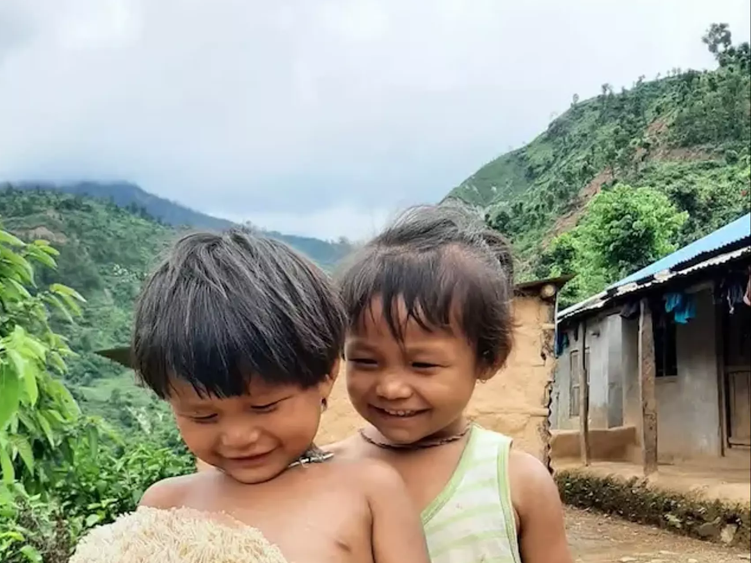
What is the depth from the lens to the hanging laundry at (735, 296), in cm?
479.7
